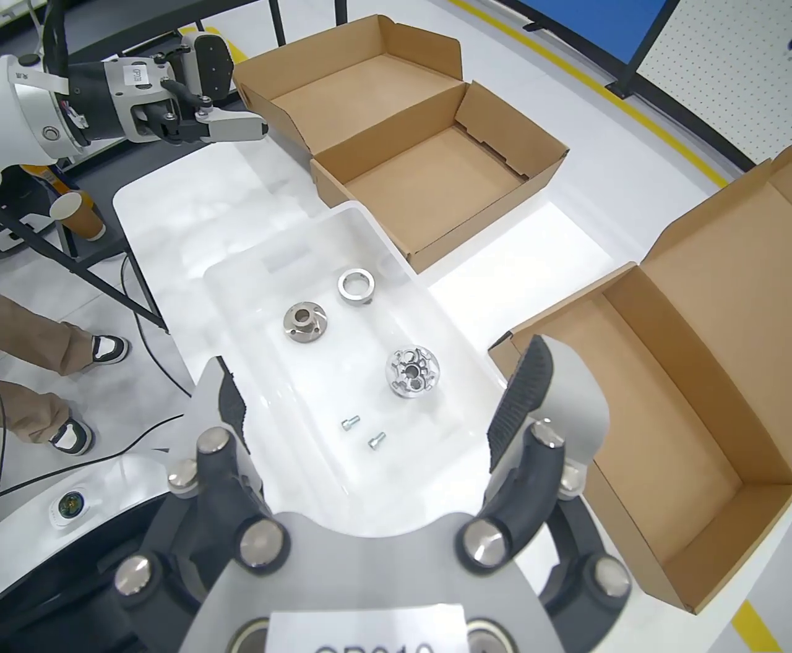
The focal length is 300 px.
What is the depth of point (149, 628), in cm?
5.4
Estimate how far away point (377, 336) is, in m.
0.390
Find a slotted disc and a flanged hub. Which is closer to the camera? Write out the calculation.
Slotted disc: pixel (411, 371), depth ≈ 32.6 cm
Flanged hub: pixel (304, 322), depth ≈ 36.8 cm
Comparison: 32.6 < 36.8
Answer: slotted disc
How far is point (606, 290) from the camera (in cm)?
40.2
